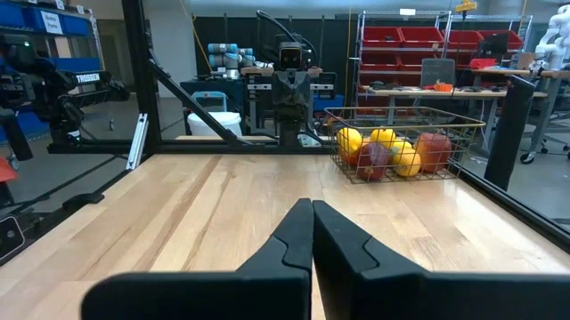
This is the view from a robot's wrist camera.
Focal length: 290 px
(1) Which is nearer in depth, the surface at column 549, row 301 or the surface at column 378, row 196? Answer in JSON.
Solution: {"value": "surface at column 549, row 301"}
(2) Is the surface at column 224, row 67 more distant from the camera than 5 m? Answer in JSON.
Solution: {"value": false}
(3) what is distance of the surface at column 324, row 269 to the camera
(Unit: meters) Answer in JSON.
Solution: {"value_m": 0.08}
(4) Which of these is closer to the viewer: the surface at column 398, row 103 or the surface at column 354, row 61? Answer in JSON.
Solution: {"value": "surface at column 398, row 103"}
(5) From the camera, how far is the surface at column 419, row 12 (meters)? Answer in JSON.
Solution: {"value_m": 4.20}
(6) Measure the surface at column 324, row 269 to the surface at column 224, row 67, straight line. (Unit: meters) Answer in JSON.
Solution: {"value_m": 2.88}
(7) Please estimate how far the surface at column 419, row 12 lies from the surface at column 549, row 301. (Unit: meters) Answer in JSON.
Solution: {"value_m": 5.09}
